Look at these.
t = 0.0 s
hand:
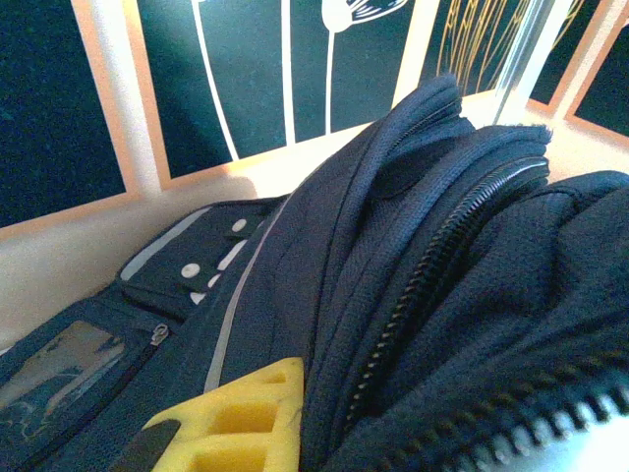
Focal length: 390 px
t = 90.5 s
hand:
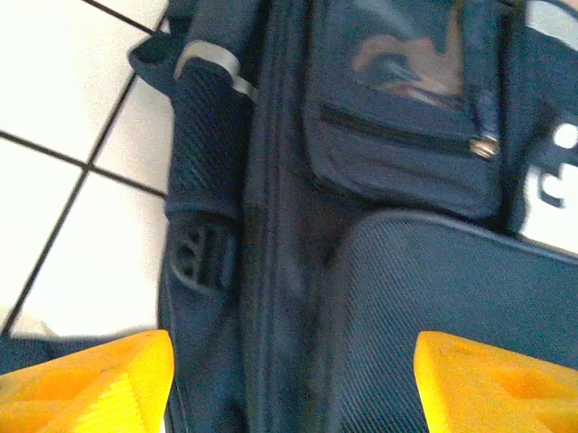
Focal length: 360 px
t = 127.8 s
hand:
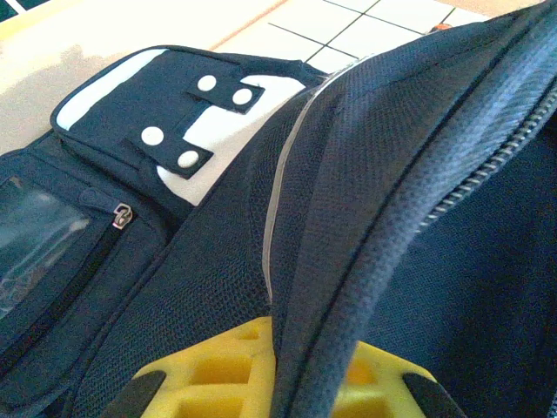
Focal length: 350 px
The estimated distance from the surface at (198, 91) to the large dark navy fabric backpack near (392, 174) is 219 millimetres.
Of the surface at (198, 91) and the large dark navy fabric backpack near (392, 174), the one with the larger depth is the surface at (198, 91).
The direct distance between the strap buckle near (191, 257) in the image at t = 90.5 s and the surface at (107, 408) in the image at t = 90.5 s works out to 85 millimetres.
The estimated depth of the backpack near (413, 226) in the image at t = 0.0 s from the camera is 77 millimetres.
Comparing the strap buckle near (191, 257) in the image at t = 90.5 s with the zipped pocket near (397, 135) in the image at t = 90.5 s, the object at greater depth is the zipped pocket.
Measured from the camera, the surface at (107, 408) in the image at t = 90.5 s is 63 millimetres away.
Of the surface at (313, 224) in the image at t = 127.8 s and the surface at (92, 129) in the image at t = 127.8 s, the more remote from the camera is the surface at (92, 129) in the image at t = 127.8 s.
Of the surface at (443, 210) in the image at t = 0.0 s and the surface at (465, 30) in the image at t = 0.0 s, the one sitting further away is the surface at (465, 30) in the image at t = 0.0 s.
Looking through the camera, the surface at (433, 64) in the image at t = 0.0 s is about 524 millimetres away.
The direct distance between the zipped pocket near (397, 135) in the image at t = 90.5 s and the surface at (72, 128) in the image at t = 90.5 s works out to 177 millimetres.
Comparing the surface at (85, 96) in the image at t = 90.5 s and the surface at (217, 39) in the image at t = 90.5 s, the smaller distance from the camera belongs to the surface at (217, 39) in the image at t = 90.5 s.
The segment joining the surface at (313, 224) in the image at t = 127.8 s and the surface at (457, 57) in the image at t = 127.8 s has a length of 48 millimetres.
